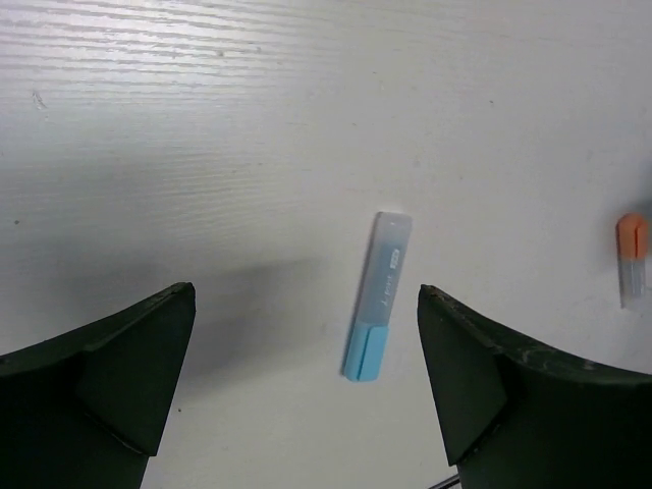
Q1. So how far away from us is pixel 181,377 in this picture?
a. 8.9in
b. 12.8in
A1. a.

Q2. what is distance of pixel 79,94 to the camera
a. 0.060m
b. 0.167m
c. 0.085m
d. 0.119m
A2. b.

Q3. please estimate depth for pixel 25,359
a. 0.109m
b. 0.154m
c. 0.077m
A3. c.

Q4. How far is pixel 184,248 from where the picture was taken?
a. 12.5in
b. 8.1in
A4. b.

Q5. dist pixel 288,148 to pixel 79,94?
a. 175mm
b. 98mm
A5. b.

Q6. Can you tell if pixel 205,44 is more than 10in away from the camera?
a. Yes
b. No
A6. b.

